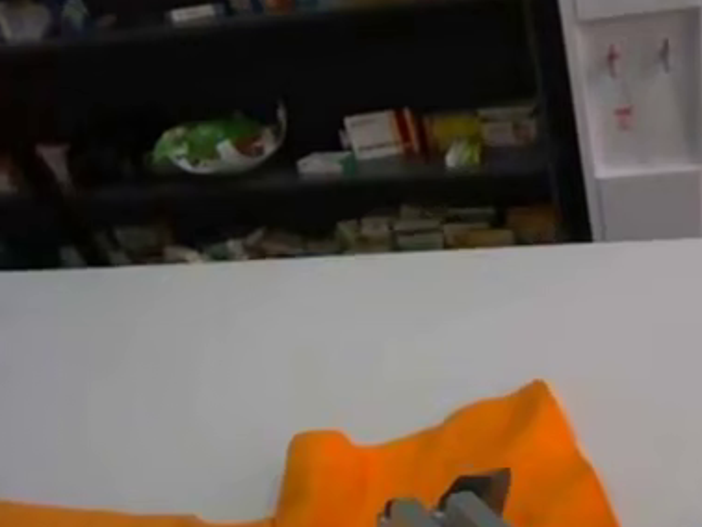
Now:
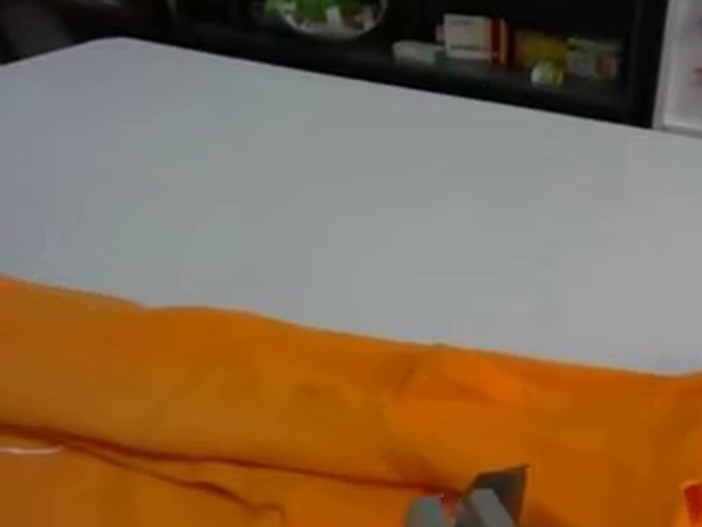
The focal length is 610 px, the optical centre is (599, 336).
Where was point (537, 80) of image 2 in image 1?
[453, 164]
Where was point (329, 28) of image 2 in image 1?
[226, 163]
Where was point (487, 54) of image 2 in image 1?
[398, 148]
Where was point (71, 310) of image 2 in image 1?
out of view
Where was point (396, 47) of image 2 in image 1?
[301, 163]
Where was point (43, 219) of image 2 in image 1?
out of view
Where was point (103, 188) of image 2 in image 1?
out of view
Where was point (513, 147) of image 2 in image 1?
[297, 331]
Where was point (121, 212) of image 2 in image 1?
out of view
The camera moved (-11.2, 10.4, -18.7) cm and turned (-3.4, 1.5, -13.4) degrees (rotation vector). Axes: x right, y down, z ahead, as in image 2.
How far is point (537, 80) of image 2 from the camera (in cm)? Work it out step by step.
Same point in image 1: (453, 164)
Lens distortion: small
Corrected for the turn = (453, 164) rotated by (3.4, -1.5, 13.4) degrees = (482, 91)
Shift in x = 482 - 537 = -55 px
Pixels from centre = 482 - 599 = -117 px
Depth = (focal length × move right - pixels from centre × move ahead) / shift = (610 × (-11.2) - (-117) × (-18.7)) / (-55) = (-6832 - 2187.9) / (-55) = -9019.9 / (-55) = 164.0 cm
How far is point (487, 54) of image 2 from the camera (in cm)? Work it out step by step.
Same point in image 1: (398, 148)
Lens distortion: small
Corrected for the turn = (398, 148) rotated by (3.4, -1.5, 13.4) degrees = (431, 61)
Shift in x = 431 - 487 = -56 px
Pixels from centre = 431 - 599 = -168 px
Depth = (focal length × move right - pixels from centre × move ahead) / shift = (610 × (-11.2) - (-168) × (-18.7)) / (-56) = (-6832 - 3141.6) / (-56) = -9973.6 / (-56) = 178.1 cm
